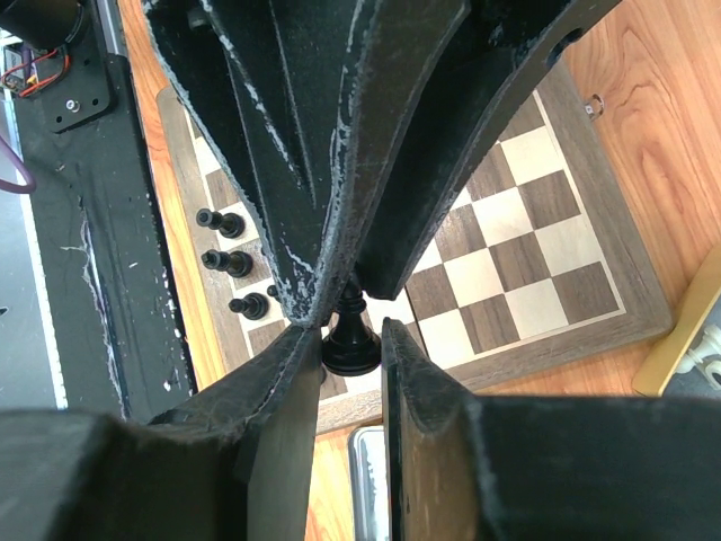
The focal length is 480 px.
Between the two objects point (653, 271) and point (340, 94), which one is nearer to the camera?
point (340, 94)

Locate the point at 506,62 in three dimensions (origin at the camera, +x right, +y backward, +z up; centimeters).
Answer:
(2.8, -9.3, 4.0)

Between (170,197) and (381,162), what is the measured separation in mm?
356

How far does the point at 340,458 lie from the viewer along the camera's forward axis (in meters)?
0.347

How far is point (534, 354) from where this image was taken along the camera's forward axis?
0.961 feet

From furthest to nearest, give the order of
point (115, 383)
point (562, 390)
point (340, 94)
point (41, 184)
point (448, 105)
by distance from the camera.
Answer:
point (41, 184)
point (115, 383)
point (562, 390)
point (448, 105)
point (340, 94)

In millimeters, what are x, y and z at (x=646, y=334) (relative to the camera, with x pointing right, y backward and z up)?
(167, -278, -37)

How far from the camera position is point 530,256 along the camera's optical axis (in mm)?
299

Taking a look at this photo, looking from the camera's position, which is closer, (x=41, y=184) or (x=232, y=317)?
(x=232, y=317)

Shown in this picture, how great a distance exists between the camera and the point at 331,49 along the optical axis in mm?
79

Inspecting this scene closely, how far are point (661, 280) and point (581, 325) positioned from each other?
0.212ft

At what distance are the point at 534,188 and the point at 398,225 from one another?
0.207 metres

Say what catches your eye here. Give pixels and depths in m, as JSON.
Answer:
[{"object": "yellow-rimmed tin", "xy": [685, 327], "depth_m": 0.263}]

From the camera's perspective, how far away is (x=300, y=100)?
0.304 feet

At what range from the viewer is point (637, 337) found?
27.9cm

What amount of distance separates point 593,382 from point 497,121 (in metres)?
0.256

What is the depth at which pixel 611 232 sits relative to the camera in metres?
0.288

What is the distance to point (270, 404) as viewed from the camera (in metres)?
0.083
